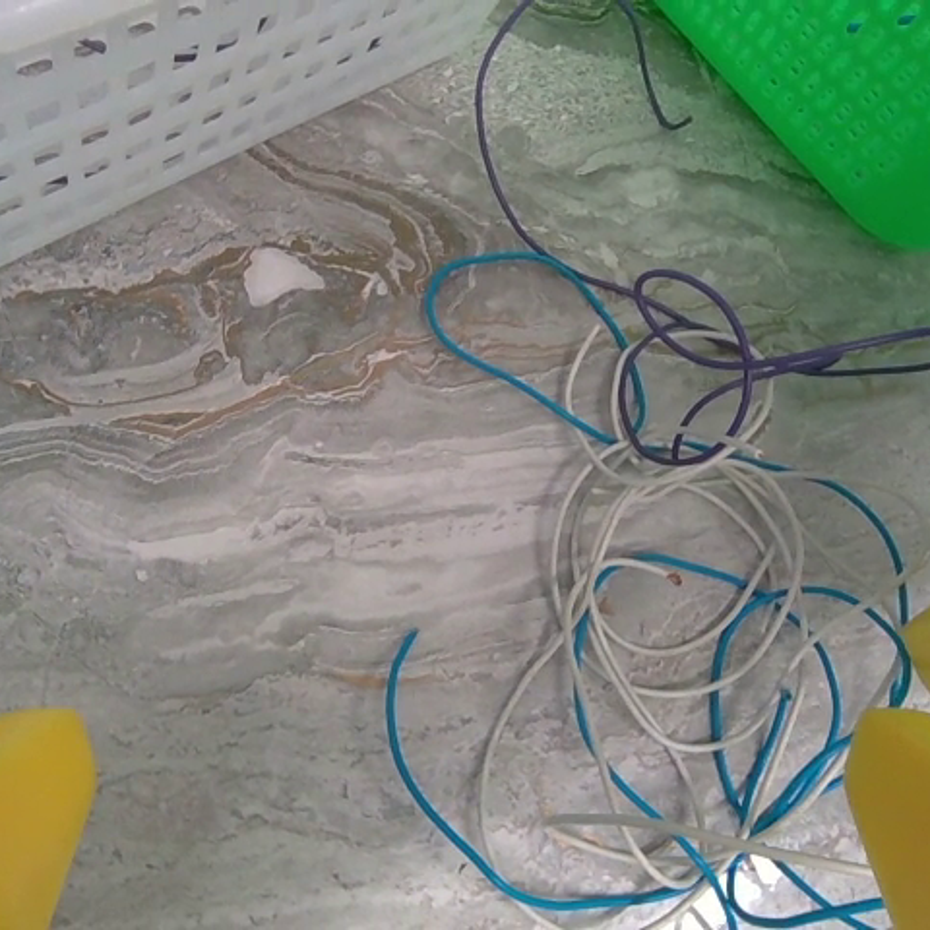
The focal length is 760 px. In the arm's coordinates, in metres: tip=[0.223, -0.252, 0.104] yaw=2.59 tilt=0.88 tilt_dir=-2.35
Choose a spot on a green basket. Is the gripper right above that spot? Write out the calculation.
Green basket: at (923, 111)
Going straight down, the gripper lands at: (366, 771)
Error right in the image ~ 0.149 m
Error up in the image ~ 0.181 m
Image right, in the arm's axes = (cos(yaw), sin(yaw)) = (cos(2.59), sin(2.59)) = (-0.852, 0.524)
Image up, in the arm's axes = (-sin(yaw), cos(yaw)) = (-0.524, -0.852)
Move = error right * image right + error up * image up = 0.149 * (-0.852, 0.524) + 0.181 * (-0.524, -0.852) = (-0.222, -0.076) m
Target = tip + move = (0.223, -0.252) + (-0.222, -0.076) = (0.001, -0.328) m
Distance to move = sqrt((-0.222)**2 + (-0.076)**2) = 0.235 m
Lined up (within 0.02 m)? 0.235 >= 0.02, so no
